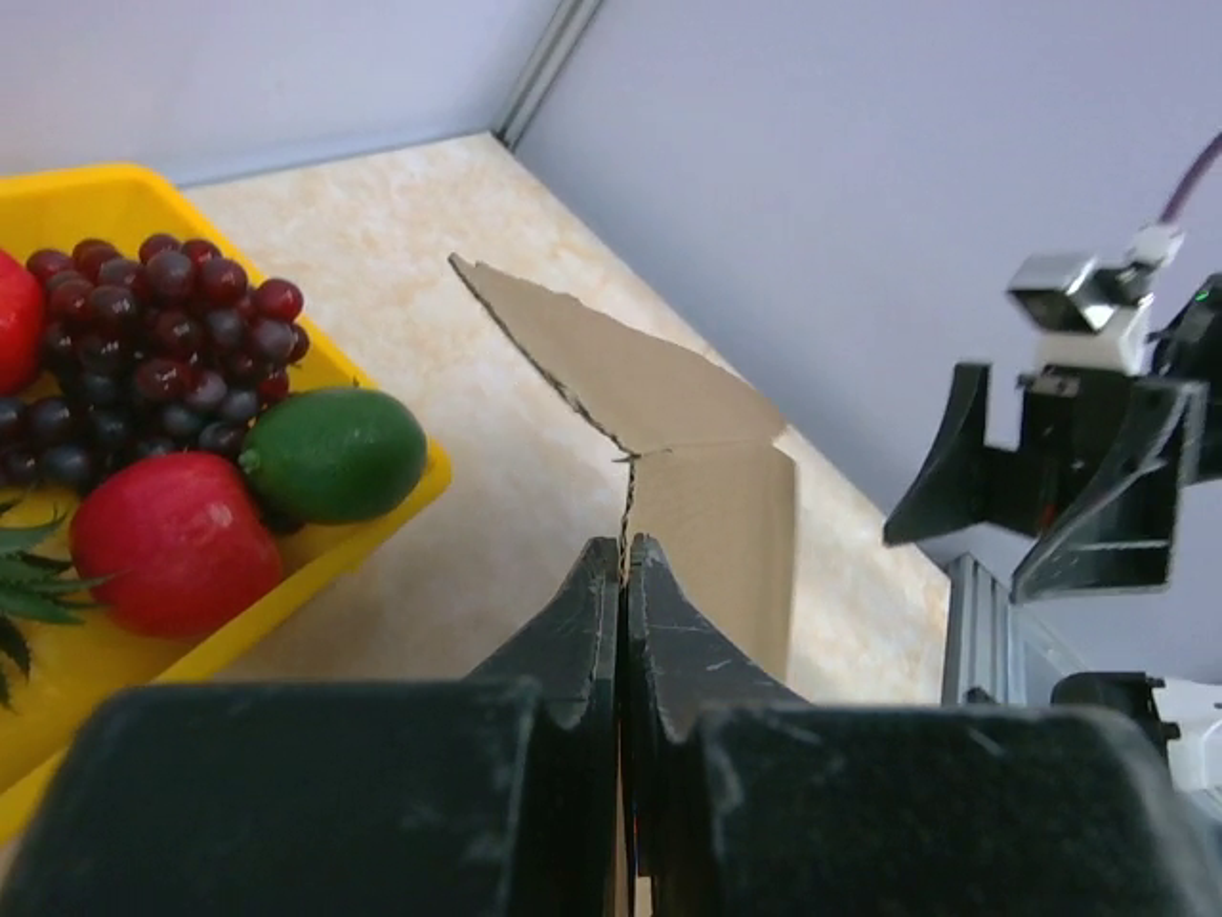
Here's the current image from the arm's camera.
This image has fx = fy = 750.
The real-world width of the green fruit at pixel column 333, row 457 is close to 3in.
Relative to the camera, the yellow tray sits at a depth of 16in.
